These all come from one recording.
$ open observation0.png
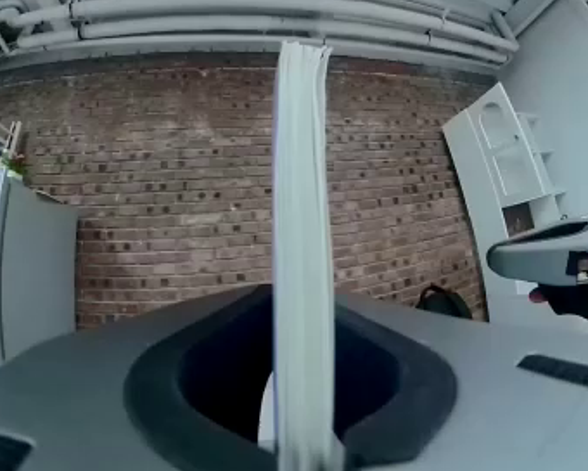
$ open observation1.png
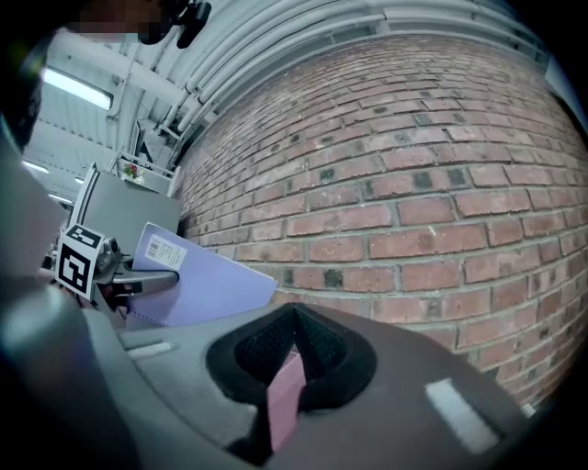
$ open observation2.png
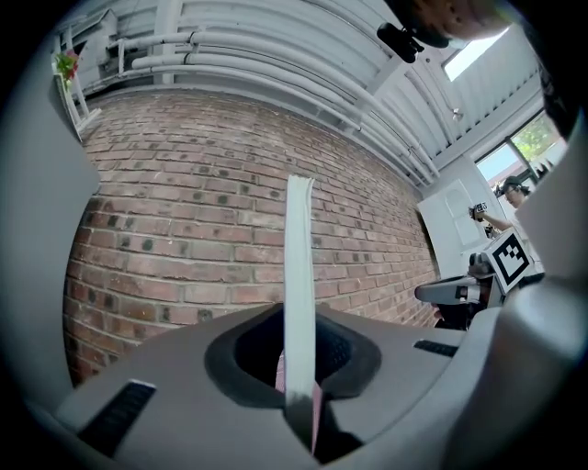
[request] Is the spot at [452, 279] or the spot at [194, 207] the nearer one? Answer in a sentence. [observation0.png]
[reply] It looks like the spot at [194, 207] is nearer.
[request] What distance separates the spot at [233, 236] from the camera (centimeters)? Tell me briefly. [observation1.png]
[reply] Somewhere near 45 cm.
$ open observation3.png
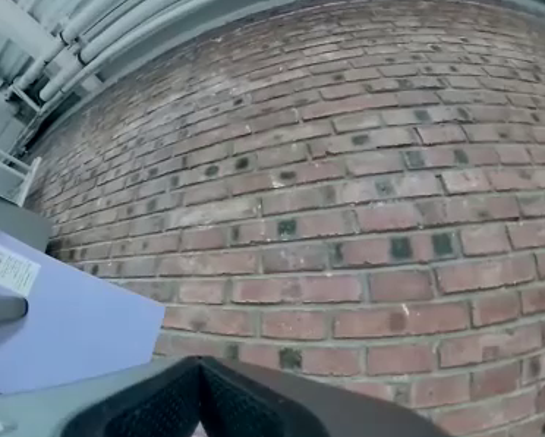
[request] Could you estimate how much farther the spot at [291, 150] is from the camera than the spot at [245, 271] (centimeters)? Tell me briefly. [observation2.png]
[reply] 30 cm.
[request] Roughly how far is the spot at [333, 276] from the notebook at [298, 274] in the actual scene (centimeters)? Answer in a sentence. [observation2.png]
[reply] I get 45 cm.
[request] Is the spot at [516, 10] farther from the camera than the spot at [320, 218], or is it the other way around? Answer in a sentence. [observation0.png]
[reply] The more distant is the spot at [516, 10].
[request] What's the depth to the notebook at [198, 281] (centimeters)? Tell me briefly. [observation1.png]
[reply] 21 cm from the camera.
